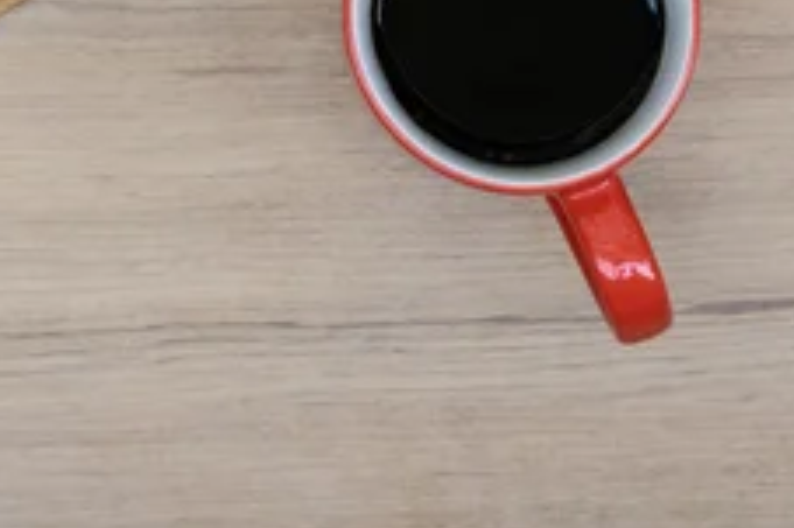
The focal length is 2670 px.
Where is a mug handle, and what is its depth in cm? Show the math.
Location: (617, 260)
Endpoints: (582, 187), (655, 337)
Size in pixels = √((655 − 582)² + (337 − 187)²) = 167 px
Physical size ≈ 3.6 cm
Distance from the camera = focal length × physical size / size in pixels = 2670 × 3.6 / 167 = 57.6 cm
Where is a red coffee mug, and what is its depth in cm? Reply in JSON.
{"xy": [596, 166], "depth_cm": 56.7}
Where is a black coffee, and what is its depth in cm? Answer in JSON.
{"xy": [519, 19], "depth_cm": 59.9}
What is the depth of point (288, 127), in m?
0.624
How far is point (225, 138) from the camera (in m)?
0.624
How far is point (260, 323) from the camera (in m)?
0.623
